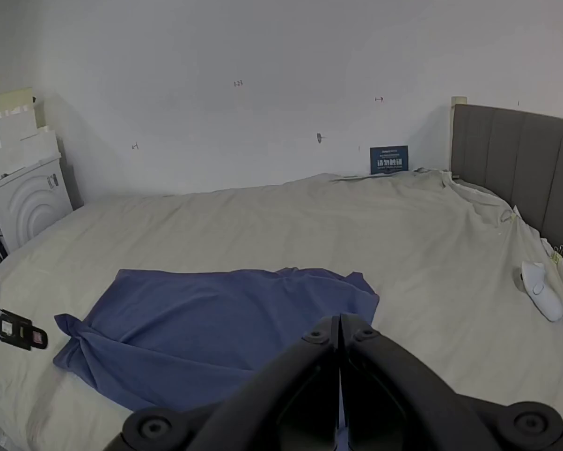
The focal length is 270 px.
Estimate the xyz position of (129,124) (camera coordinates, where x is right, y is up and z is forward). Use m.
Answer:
(-0.847, 0.507, 1.242)

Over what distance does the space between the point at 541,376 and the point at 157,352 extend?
60.8 cm

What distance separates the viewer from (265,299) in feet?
1.56

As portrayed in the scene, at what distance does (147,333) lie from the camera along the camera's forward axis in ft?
1.51

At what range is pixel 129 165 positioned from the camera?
1349 mm

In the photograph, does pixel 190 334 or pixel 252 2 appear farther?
pixel 252 2

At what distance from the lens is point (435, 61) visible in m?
0.86

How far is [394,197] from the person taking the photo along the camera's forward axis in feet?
2.62

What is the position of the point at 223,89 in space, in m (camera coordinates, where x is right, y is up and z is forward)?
(-0.285, 0.597, 1.092)

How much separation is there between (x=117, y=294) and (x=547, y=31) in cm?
205.4

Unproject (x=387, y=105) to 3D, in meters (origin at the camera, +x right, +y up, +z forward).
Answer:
(0.441, 0.520, 1.001)

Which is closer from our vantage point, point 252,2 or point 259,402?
point 259,402

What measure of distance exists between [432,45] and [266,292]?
1.16 metres

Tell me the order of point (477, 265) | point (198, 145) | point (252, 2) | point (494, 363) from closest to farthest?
point (494, 363), point (477, 265), point (252, 2), point (198, 145)

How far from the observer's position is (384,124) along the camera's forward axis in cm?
104.1

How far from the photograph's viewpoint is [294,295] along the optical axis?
461mm

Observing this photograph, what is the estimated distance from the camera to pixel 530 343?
0.835 feet

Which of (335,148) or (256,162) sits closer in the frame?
(335,148)

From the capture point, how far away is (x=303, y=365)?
74 millimetres

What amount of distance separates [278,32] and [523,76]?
1216 millimetres

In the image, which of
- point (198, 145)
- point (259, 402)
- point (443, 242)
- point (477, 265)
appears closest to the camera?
point (259, 402)

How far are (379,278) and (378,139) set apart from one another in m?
0.80

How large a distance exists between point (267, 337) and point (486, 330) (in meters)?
0.35
